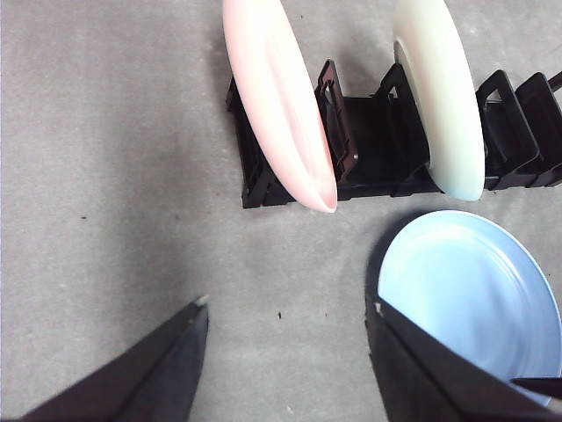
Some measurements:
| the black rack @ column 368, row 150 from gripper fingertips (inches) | 13 |
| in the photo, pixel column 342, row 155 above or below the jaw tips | above |
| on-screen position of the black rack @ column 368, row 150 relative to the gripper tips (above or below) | above |
